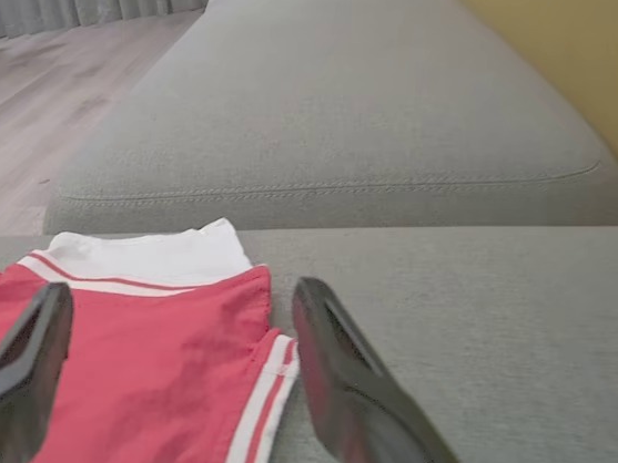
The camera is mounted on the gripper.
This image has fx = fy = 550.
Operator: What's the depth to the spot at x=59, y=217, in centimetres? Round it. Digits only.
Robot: 53
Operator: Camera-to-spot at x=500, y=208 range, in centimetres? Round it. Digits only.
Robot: 51
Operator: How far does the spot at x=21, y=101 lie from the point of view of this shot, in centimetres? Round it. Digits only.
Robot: 208
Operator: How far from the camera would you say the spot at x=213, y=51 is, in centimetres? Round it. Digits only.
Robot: 85
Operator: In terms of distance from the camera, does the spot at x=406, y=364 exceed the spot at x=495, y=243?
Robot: no
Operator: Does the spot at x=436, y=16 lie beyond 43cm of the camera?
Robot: yes
